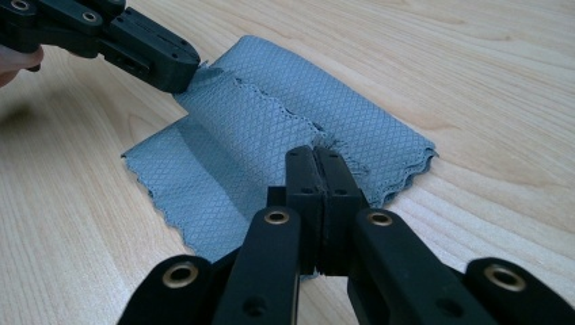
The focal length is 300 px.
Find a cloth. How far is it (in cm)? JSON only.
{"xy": [266, 104], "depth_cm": 11.9}
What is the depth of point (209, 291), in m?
0.054
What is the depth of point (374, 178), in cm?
12.6
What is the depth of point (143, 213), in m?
0.150
